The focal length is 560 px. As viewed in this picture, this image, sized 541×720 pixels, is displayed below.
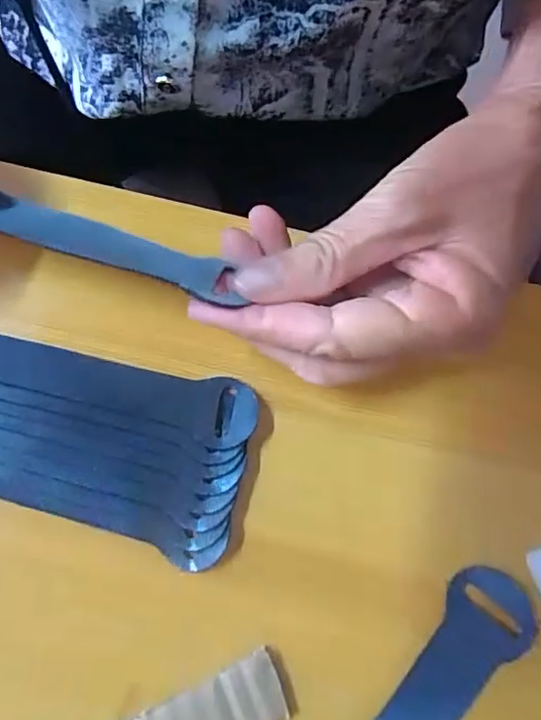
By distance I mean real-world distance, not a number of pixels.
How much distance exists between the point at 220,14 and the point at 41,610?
0.246 m

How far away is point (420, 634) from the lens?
228mm

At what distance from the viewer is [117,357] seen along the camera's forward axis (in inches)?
8.79

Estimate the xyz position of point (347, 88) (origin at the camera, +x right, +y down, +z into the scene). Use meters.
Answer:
(0.039, -0.142, 0.280)

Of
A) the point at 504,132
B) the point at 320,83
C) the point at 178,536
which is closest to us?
the point at 504,132

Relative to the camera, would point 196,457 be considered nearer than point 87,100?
Yes

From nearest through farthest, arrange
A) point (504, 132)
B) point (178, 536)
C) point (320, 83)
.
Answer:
point (504, 132)
point (178, 536)
point (320, 83)

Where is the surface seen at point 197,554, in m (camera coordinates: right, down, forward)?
(-0.027, 0.065, 0.210)

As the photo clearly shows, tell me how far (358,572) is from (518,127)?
16.4 centimetres

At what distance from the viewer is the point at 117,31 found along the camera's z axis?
0.221 m

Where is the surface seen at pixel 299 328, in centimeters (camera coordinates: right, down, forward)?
(0.8, -1.2, 17.9)

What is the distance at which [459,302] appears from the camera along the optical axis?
179 mm

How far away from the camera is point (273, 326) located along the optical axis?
18.0 cm

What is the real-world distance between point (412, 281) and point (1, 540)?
17.4 cm

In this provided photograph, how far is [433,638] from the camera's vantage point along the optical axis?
0.228m

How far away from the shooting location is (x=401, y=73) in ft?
0.926

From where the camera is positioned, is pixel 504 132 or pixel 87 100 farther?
pixel 87 100

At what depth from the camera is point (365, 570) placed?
232mm

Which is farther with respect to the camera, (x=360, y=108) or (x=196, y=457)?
(x=360, y=108)

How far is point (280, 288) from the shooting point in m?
0.185

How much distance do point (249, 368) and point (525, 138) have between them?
122mm

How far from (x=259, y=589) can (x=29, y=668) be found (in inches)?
3.38

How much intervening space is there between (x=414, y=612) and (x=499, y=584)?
3.1 centimetres
